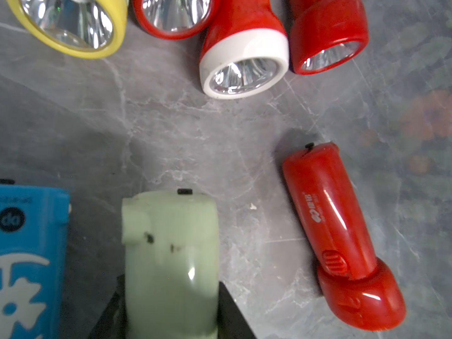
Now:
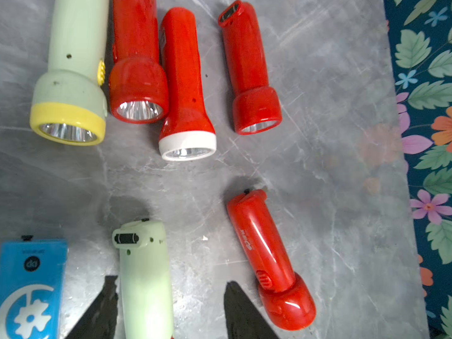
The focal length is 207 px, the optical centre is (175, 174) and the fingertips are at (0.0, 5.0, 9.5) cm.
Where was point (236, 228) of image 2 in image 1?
[297, 194]
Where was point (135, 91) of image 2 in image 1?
out of view
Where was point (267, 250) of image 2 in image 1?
[341, 224]
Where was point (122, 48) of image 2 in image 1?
out of view
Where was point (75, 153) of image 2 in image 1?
[79, 71]
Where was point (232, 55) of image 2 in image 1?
out of view
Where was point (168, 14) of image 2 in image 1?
out of view
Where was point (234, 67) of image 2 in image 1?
out of view
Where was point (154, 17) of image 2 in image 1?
out of view
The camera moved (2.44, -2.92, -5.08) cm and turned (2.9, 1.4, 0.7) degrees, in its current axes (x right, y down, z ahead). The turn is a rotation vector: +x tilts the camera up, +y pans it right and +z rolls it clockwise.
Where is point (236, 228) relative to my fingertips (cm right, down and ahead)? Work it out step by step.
Match in image 1: (297, 194)
Lens distortion: small
With the camera's turn undone = (297, 194) rotated by (-2.9, -1.4, -0.7) degrees = (291, 203)
Parallax in x = 291 - 236 = 55 px
Pixels from centre = 291 - 175 = 116 px
Depth = (focal length × move right - pixels from centre × move ahead) / parallax = (207 × 2.44 - 116 × (-5.08)) / 55 = (505.08 - (-589.28)) / 55 = 1094.36 / 55 = 19.9 cm
Right of the camera ≈ 5.9 cm
Down from the camera ≈ 4.9 cm
Offset = (right, down, depth) - fingertips = (5.9, 4.9, 19.9) - (0.0, 5.0, 9.5) = (5.9, -0.1, 10.4) cm
Between the fingers? no
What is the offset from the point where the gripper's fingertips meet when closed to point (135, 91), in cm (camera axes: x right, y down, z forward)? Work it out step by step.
Match in image 1: out of view, so can't triangulate
Estimated depth ≈ 14.5 cm
Right of the camera ≈ -2.8 cm
Down from the camera ≈ -5.5 cm
Offset = (right, down, depth) - fingertips = (-2.8, -5.5, 14.5) - (0.0, 5.0, 9.5) = (-2.8, -10.5, 5.0) cm
Between the fingers? no
